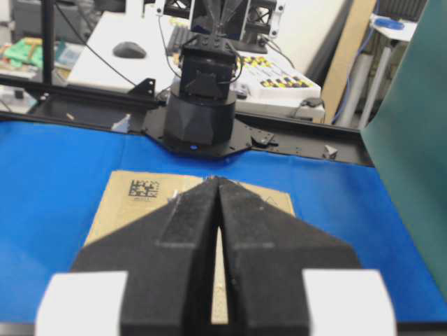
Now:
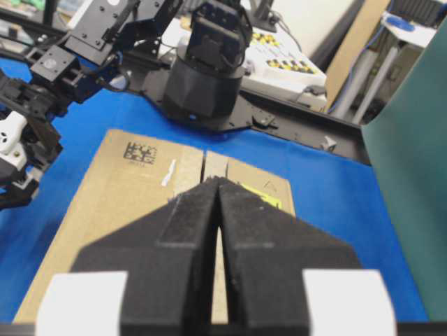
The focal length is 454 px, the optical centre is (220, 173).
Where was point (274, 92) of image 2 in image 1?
[272, 111]
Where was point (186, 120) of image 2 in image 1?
[188, 151]
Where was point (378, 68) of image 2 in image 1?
[376, 69]
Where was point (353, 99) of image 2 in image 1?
[356, 104]
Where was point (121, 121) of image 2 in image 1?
[126, 162]
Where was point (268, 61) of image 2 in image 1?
[262, 82]
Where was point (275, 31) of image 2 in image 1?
[266, 52]
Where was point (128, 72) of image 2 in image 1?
[128, 115]
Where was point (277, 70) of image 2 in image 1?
[272, 89]
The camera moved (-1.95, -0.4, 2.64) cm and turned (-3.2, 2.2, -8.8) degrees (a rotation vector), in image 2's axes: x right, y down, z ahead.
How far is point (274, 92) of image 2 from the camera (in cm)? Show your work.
Same point in image 1: (272, 111)
Lens distortion: small
Without the rotation = (272, 111) rotated by (3.2, -2.2, 8.8) degrees = (266, 93)
Parallax in x = 266 - 274 = -8 px, too small to triangulate
Depth by eye ≈ 123.1 cm
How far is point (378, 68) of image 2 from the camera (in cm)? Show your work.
Same point in image 1: (376, 69)
Lens distortion: small
Without the rotation = (376, 69) rotated by (3.2, -2.2, 8.8) degrees = (375, 68)
Parallax in x = 375 - 378 = -3 px, too small to triangulate
Depth by eye ≈ 301.4 cm
